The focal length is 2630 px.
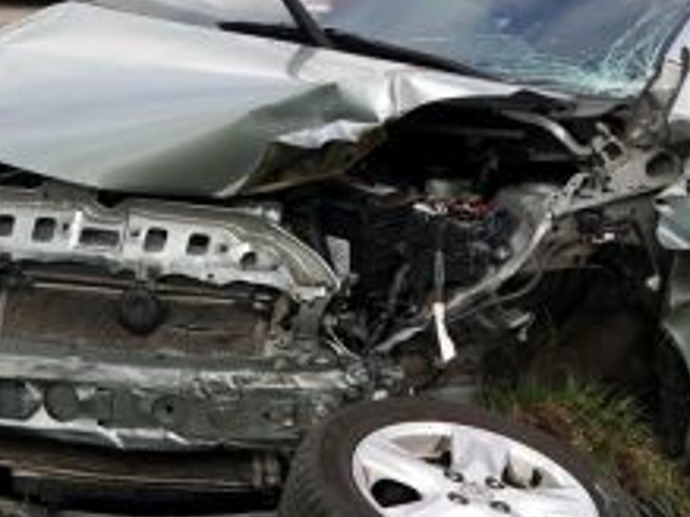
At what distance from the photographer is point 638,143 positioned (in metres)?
4.62

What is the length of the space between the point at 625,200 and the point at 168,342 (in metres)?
0.83

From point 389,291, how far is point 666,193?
0.52 meters

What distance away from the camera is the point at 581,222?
15.0ft

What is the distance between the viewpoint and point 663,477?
15.5 feet

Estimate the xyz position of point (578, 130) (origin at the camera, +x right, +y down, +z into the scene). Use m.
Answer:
(0.42, -0.23, 4.72)

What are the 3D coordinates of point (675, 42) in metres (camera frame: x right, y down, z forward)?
(0.62, -0.41, 4.93)

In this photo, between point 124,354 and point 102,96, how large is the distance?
1.85ft

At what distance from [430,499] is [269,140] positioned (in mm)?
717

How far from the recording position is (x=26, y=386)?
14.6ft

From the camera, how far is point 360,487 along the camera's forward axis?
13.6 ft

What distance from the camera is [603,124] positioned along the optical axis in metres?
4.71

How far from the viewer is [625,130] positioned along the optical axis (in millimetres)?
4683

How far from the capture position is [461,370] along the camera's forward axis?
470 centimetres

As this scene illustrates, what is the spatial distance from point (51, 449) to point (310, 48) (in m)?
0.99

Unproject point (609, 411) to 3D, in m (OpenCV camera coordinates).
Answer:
(0.48, 0.28, 4.80)

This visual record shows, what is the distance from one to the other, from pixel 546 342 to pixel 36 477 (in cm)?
96

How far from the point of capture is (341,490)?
411 cm
